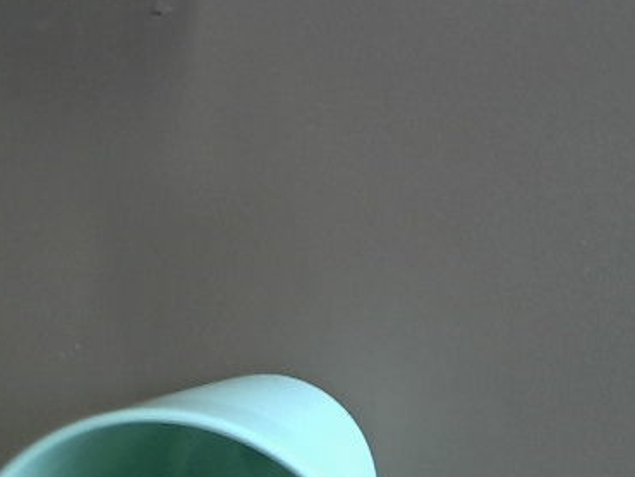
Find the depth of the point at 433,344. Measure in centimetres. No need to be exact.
21 cm
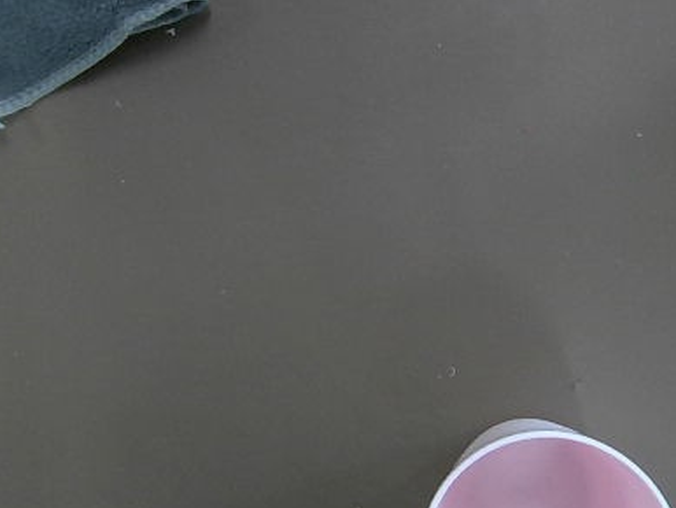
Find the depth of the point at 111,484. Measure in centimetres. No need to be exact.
34 cm
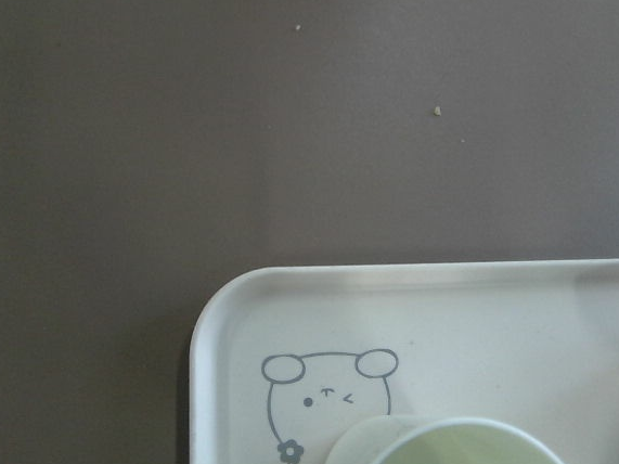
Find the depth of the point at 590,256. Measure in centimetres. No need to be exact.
25 cm
